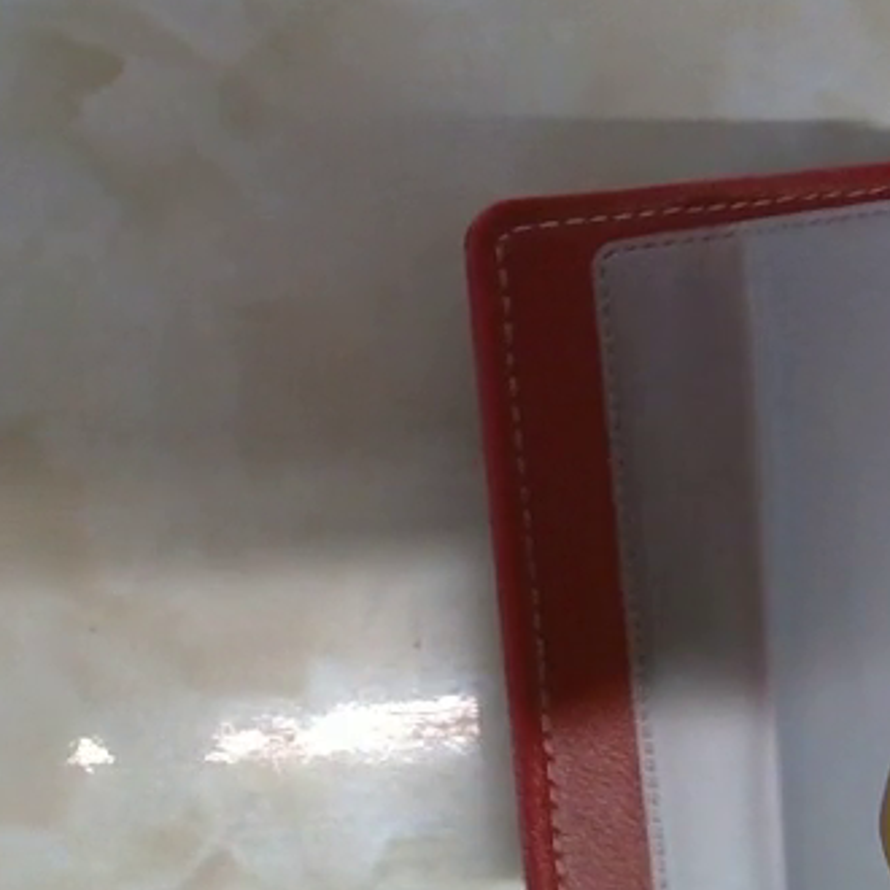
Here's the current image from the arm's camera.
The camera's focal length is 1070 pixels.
<question>Is the wallet located at (858, 451) at a distance of less than 100 millimeters from the tips of the gripper fingers? Yes or no?</question>
<answer>yes</answer>
<question>Compute the displacement from the fingertips to the red cover located at (535, 249) in the end-effector frame. [mm]</question>
<answer>right: 21 / up: 30 / forward: 54</answer>
